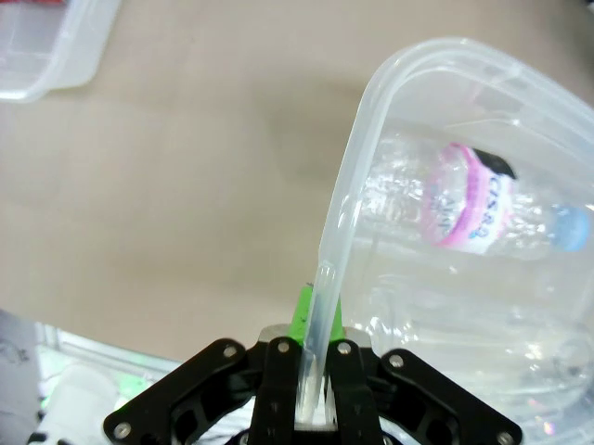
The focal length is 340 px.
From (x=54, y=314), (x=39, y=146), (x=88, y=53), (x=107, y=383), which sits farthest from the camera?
(x=107, y=383)

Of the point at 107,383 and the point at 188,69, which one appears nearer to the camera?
the point at 188,69

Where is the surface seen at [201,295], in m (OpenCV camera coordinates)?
(-0.098, 0.070, 0.334)

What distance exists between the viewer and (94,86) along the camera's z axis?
26.4cm

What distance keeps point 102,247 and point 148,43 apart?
8.25 inches

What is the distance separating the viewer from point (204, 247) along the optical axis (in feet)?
1.05

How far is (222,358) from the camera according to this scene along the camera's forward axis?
0.331ft

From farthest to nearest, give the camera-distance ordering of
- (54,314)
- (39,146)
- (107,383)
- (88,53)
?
(107,383), (54,314), (39,146), (88,53)

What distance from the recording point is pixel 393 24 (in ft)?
0.91

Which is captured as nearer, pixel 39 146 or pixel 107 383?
pixel 39 146

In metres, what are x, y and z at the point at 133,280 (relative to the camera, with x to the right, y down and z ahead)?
(-0.172, 0.056, 0.322)

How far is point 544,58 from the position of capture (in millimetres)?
295

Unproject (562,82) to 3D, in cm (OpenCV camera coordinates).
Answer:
(34.2, -18.6, 30.5)

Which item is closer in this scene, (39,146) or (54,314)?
(39,146)

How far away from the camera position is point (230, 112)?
28.8cm

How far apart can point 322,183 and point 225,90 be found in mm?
124

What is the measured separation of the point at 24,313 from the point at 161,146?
0.29m

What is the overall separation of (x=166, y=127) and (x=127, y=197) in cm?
7.8

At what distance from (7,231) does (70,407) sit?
0.33m

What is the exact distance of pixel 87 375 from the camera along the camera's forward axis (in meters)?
0.49

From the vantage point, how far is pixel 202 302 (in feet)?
1.10

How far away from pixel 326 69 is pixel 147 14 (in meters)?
0.18

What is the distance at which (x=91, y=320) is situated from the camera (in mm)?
330
